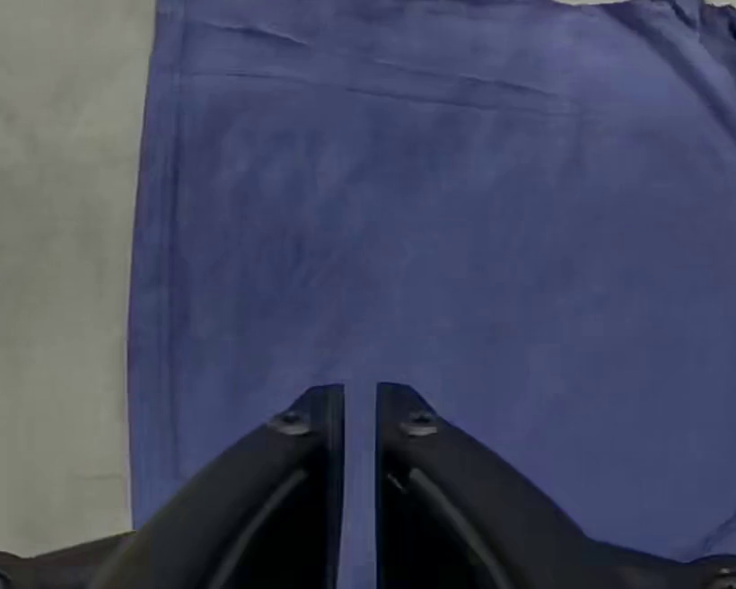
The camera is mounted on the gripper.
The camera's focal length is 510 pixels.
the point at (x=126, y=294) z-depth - 181 mm
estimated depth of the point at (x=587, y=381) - 218 mm
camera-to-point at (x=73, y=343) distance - 171 mm
